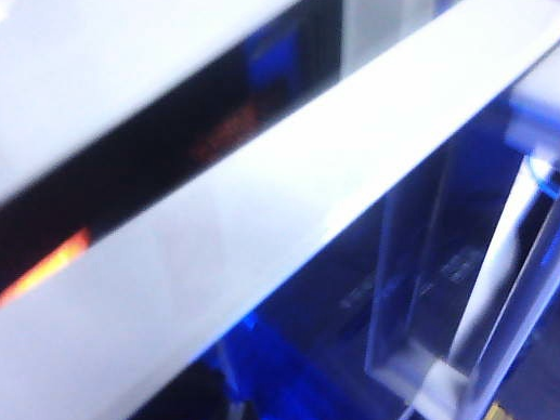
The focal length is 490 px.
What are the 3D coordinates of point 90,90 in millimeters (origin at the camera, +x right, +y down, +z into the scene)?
(-50, -32, 131)

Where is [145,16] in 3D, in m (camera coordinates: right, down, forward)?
(-0.042, -0.061, 0.155)

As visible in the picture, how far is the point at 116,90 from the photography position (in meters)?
0.130

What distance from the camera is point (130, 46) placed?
14.4cm

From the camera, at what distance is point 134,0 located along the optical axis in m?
0.162

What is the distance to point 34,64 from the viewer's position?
139 mm

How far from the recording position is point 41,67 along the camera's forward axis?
13.8cm

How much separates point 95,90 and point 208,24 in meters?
0.042

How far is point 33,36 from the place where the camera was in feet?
0.488

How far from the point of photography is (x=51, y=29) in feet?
0.496

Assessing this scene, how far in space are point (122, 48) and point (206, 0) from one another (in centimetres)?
3.5

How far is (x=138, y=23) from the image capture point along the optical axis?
0.499 feet

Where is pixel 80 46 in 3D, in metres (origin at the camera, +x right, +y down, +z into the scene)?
(-0.058, -0.048, 0.144)

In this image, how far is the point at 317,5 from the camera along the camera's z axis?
16.3 centimetres
